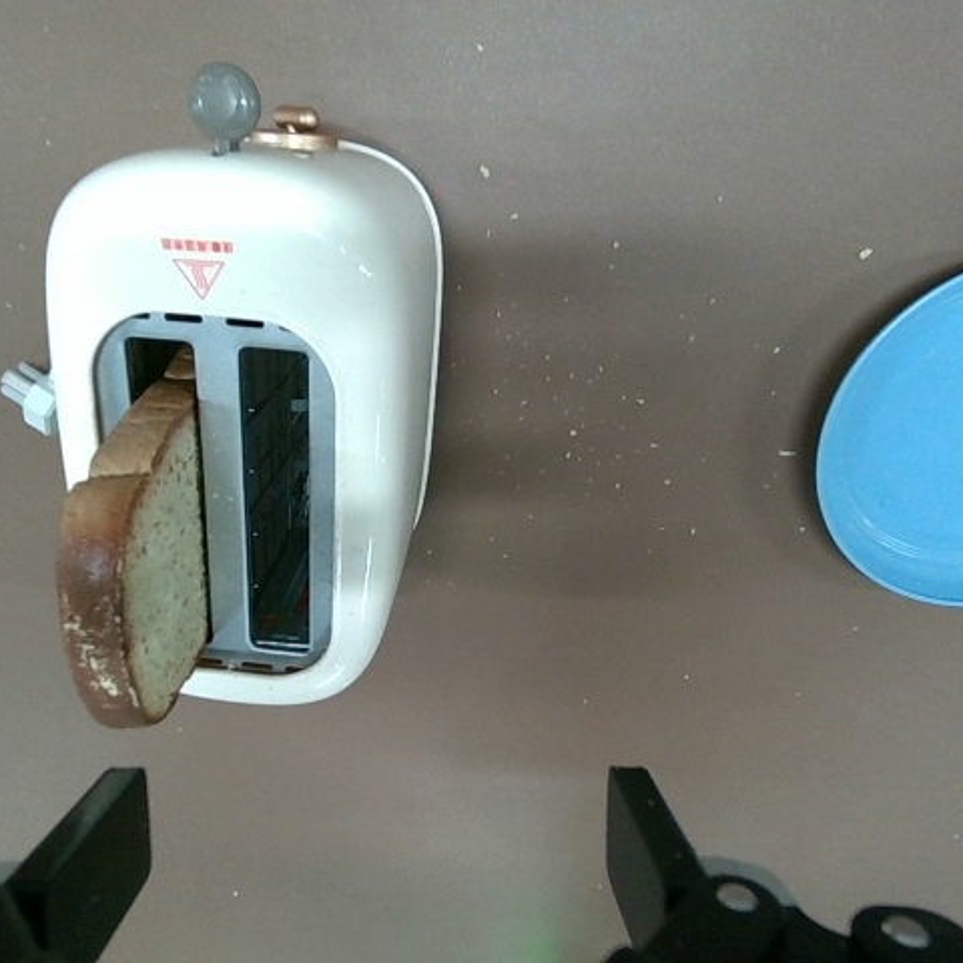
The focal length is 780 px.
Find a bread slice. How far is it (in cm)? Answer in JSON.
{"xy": [131, 550], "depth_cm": 23.3}
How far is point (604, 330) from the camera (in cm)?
41.4
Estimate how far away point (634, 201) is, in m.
0.386
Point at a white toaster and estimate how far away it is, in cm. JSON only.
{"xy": [277, 251], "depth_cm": 25.2}
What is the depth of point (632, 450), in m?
0.440
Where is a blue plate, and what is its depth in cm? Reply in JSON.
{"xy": [941, 440], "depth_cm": 41.8}
